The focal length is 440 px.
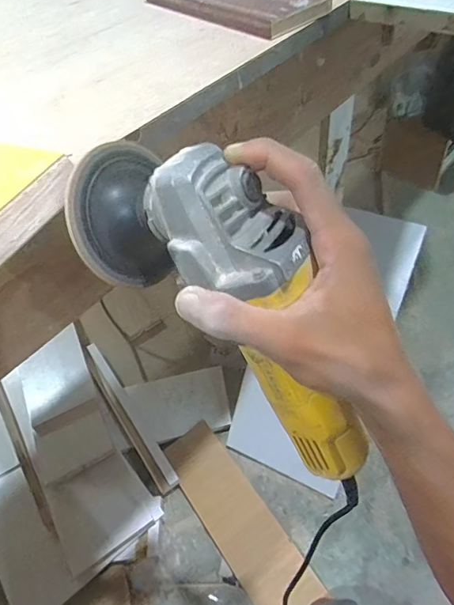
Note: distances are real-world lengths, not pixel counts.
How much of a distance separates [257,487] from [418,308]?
0.60 metres

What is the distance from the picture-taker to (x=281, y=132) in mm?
595

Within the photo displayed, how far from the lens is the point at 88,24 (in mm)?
465

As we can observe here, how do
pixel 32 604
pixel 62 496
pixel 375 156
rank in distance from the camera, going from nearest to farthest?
1. pixel 32 604
2. pixel 62 496
3. pixel 375 156

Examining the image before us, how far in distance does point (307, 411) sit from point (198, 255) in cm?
13.2

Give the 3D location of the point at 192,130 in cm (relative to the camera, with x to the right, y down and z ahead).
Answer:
(-3.6, -18.0, 46.3)

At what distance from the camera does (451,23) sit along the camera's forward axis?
1.291 feet

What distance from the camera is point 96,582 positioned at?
0.81 m

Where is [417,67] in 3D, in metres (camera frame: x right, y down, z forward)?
(0.527, -0.650, 1.203)

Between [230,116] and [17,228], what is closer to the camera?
[17,228]

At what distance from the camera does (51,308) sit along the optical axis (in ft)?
1.40

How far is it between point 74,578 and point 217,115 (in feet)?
2.67

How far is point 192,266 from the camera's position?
9.09 inches

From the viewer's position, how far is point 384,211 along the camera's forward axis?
1520 mm

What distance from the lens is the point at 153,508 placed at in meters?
0.86

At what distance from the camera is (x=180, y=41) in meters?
0.41

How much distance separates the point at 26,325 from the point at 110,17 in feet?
1.09

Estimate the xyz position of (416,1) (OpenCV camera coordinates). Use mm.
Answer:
(184, -292, 423)

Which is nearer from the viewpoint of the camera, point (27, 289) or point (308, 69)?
point (27, 289)

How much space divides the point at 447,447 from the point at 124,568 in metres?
0.77

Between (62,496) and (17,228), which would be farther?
(62,496)

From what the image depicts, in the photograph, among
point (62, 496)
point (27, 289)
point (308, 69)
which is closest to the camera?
point (27, 289)

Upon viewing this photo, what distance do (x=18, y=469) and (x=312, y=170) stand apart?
1.00 metres
